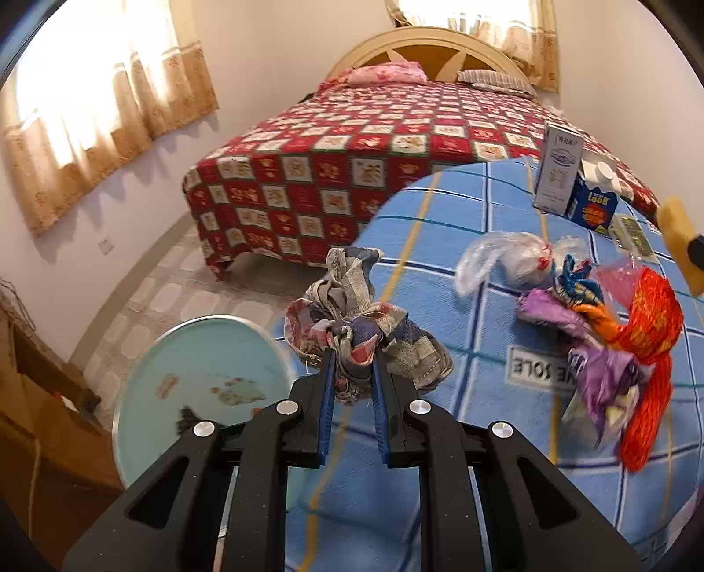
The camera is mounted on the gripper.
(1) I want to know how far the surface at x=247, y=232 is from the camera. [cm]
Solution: About 95.5 centimeters from the camera.
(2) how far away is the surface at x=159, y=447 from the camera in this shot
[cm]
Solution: Looks like 22.5 centimeters.
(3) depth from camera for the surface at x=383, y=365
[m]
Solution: It's 0.104 meters away.
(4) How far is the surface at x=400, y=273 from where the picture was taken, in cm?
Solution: 25.3 centimeters.
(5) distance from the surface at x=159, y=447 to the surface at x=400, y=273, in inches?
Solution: 13.8 inches
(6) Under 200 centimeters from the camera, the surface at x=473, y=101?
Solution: yep
